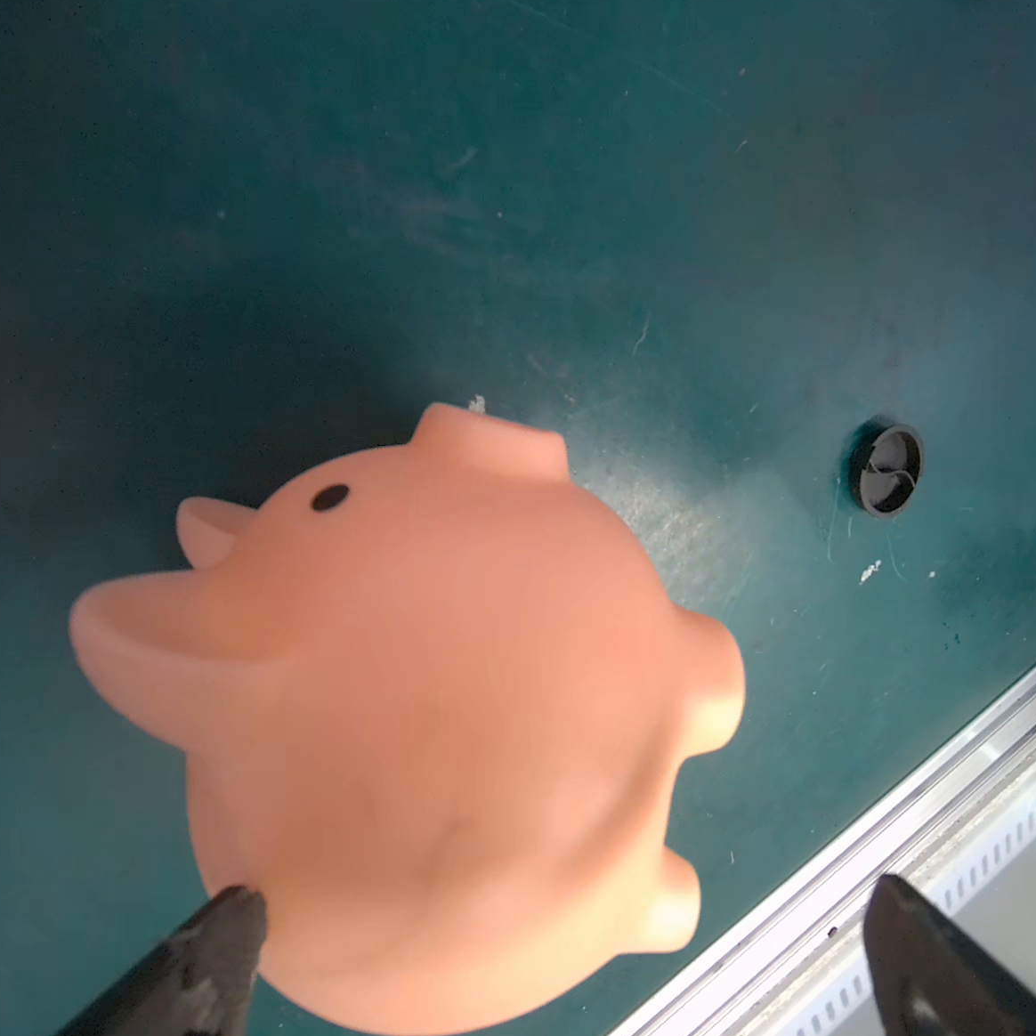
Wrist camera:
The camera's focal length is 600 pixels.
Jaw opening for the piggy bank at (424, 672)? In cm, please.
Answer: 9.3
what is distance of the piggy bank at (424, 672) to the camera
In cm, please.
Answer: 9.3
